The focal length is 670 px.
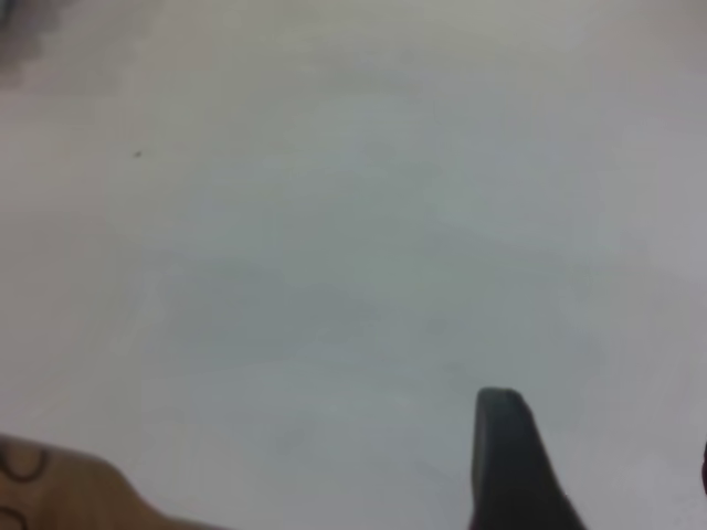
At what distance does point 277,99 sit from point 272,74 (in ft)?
0.103

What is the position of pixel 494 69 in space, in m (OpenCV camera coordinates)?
(0.131, -0.180, 0.603)

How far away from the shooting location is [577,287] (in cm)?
48.9

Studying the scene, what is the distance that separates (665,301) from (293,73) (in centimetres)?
36.1

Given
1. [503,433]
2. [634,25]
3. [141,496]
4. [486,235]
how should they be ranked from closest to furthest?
1. [503,433]
2. [141,496]
3. [486,235]
4. [634,25]

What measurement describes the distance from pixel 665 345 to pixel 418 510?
0.676 ft

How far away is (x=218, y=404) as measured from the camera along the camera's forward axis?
1.476 ft

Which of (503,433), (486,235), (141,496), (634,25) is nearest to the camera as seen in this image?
(503,433)

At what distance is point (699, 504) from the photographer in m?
0.413

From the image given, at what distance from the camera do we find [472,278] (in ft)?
1.622

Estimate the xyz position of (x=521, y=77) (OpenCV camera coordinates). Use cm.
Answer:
(15.4, -17.1, 59.7)

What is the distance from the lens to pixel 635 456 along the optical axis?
42.8 cm

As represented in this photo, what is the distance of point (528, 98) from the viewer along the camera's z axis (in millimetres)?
584

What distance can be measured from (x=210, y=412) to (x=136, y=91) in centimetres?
30.8

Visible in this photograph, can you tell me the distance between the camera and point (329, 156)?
0.557m

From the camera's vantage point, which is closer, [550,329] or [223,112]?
[550,329]

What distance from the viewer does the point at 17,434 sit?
0.445 metres

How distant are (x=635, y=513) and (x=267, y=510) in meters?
0.224

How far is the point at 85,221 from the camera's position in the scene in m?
0.527

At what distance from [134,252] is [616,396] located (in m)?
0.359

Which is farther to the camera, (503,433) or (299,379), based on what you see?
(299,379)

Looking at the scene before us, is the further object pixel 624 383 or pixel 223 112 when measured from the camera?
pixel 223 112

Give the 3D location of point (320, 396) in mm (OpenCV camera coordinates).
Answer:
(-18, 85, 451)
